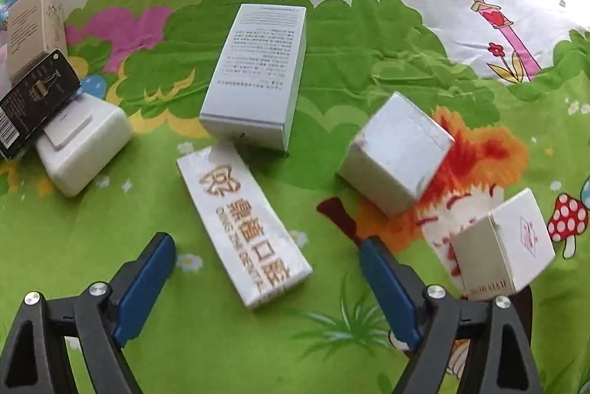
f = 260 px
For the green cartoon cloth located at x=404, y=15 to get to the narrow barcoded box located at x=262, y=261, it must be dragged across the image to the left.
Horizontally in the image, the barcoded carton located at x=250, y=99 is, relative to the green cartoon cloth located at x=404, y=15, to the left.
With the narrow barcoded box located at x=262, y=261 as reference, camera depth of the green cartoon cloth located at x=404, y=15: farther.
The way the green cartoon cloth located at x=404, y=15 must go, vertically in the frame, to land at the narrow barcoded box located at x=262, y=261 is down.
